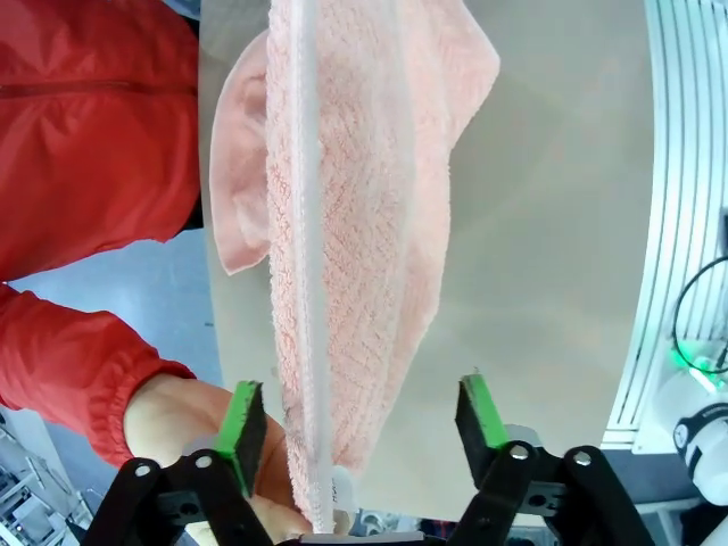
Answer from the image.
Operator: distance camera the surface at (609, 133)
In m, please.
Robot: Roughly 0.401 m
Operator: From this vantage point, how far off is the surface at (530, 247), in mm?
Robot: Roughly 464 mm
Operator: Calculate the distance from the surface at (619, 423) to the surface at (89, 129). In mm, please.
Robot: Roughly 938 mm
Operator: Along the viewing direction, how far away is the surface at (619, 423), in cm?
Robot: Roughly 63.7 cm
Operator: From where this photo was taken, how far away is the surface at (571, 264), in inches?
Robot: Roughly 17.9 in
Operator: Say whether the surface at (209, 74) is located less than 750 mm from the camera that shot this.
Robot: Yes
